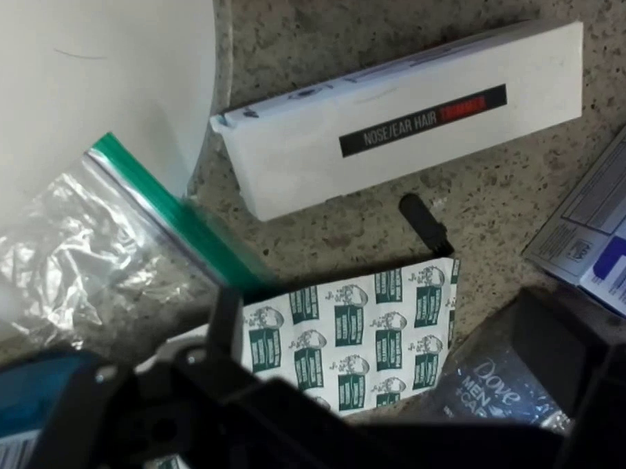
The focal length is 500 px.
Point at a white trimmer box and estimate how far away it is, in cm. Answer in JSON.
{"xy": [401, 124], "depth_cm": 20.6}
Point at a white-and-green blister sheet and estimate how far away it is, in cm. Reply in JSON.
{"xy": [349, 344], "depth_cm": 28.4}
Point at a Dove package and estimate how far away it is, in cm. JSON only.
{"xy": [485, 388], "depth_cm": 29.4}
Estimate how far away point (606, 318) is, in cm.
28.5
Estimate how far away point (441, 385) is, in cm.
31.7
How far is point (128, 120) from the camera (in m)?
0.220
